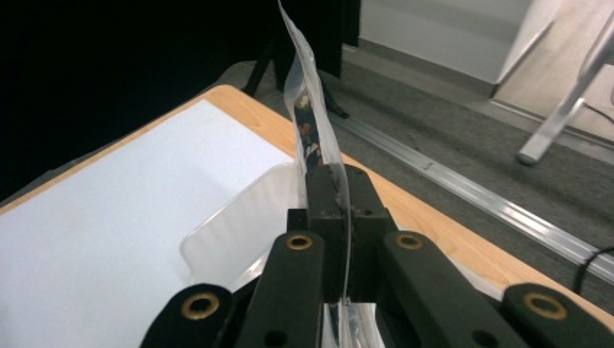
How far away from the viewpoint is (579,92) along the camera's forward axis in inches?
48.34

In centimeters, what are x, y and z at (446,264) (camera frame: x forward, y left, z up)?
(6.3, -2.8, -1.8)

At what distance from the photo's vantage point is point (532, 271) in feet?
1.05

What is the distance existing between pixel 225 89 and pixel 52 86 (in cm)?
85.6

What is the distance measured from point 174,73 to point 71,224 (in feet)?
3.66

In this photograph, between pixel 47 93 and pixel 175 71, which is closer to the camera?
pixel 47 93

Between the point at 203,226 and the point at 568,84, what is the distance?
1879 millimetres

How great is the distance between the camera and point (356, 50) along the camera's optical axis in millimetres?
1814

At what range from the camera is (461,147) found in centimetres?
128.4

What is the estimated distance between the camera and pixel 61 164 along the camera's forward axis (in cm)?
118.5

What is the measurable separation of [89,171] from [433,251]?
0.49 meters

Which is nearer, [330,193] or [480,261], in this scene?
[330,193]

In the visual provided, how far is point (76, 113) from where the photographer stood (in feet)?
3.74

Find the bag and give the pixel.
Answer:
[312, 109]

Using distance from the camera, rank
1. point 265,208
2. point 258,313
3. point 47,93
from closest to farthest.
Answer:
point 258,313
point 265,208
point 47,93

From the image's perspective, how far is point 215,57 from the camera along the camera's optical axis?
144.2 centimetres

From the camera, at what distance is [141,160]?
0.44 m

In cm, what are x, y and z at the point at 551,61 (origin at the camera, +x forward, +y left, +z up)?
(161.8, -126.7, 58.0)
